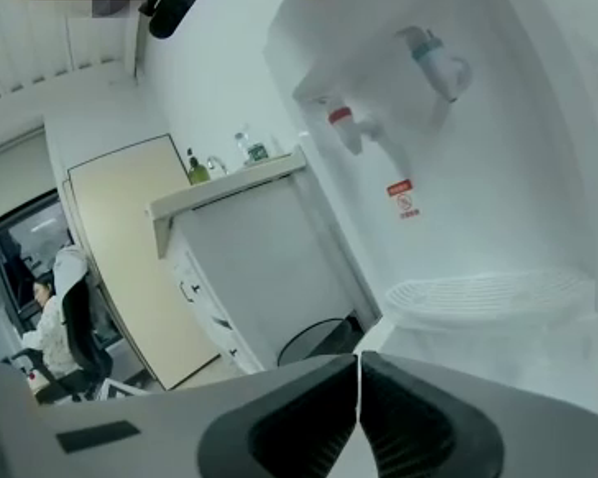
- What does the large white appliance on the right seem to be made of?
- It seems to be made of white plastic.
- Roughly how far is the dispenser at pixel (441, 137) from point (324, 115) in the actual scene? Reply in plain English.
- Around 14.7 cm, point to point.
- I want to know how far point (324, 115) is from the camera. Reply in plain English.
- It's roughly 28.5 cm from the lens.
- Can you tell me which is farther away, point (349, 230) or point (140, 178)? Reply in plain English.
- Point (140, 178) is the farther one.
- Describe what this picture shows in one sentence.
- A tilted view from above a black gripper shows a white water dispenser with red and blue taps, a counter with bottles on it, and a person sitting in a chair by a window in the background.
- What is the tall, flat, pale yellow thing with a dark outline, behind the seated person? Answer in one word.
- Door
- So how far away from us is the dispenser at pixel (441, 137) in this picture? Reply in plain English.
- It's roughly 19.4 cm from the lens.
